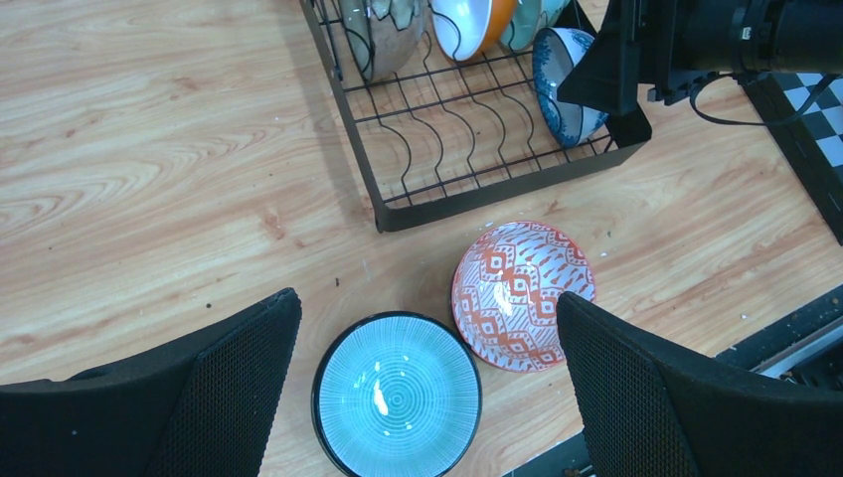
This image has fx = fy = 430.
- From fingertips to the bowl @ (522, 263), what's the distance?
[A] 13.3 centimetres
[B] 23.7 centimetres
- [B] 23.7 centimetres
